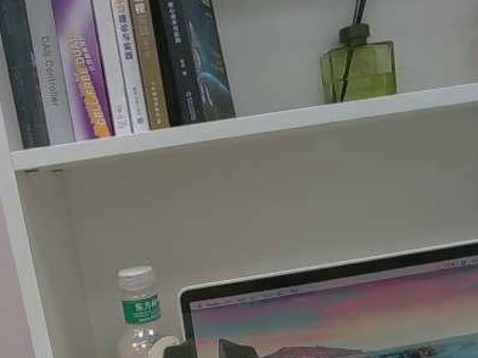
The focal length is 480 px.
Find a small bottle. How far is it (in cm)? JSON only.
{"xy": [359, 68], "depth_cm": 66.5}
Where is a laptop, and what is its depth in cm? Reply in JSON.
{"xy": [419, 326], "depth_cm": 41.1}
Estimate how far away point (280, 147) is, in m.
0.714
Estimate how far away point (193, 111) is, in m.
0.514
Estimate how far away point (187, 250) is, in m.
0.730
